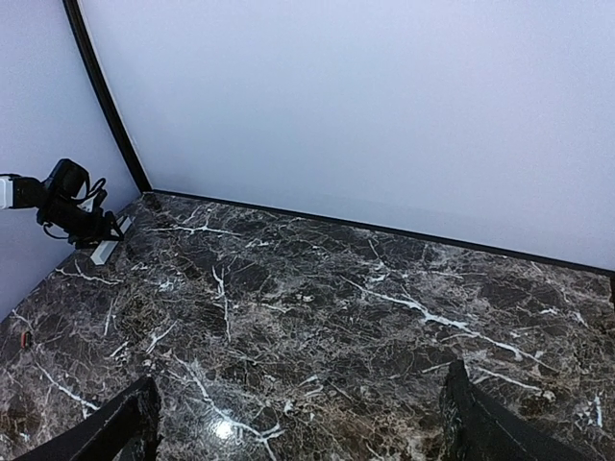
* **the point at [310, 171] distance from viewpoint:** 59.0 centimetres
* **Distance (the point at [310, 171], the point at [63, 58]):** 73.2 centimetres
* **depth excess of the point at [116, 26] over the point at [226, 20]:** 11.8 centimetres
